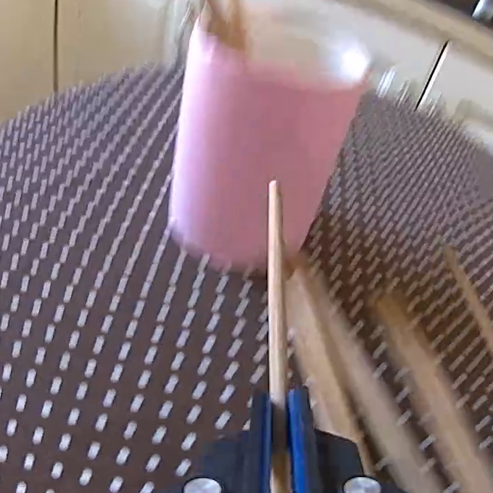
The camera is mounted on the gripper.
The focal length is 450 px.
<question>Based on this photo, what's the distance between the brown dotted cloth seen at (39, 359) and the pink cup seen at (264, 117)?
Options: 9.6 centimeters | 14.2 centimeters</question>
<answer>14.2 centimeters</answer>
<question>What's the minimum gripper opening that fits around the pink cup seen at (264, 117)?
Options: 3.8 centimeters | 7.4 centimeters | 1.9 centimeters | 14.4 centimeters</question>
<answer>7.4 centimeters</answer>
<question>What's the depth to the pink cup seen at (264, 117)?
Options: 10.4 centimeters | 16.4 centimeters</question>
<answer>16.4 centimeters</answer>
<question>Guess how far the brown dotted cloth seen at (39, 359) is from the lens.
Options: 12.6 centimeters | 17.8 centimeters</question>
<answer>17.8 centimeters</answer>
